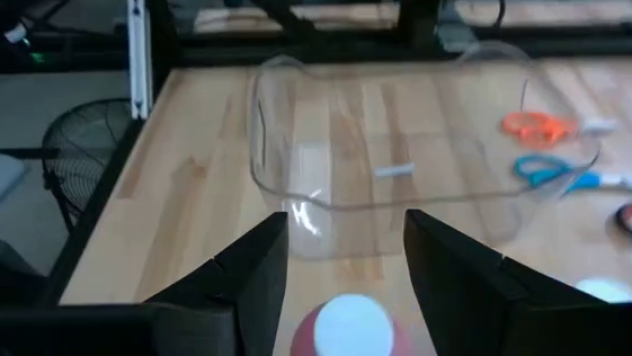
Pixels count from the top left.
The camera sees the spot at pixel [233, 216] at a depth of 36.2 centimetres.
The camera sees the spot at pixel [524, 110] at a depth of 44.7 centimetres.
The camera sees the spot at pixel [88, 115] at a depth of 94.4 centimetres.
The camera sees the spot at pixel [27, 96] at a depth of 195.0 centimetres.
The camera sees the spot at pixel [412, 96] at a depth of 47.4 centimetres.
The camera sees the spot at pixel [566, 55] at a depth of 51.8 centimetres.
The vector from the spot at pixel [524, 110] to the spot at pixel [27, 96] has a length of 237.3 centimetres.
The camera depth at the spot at pixel [316, 263] is 32.7 centimetres.
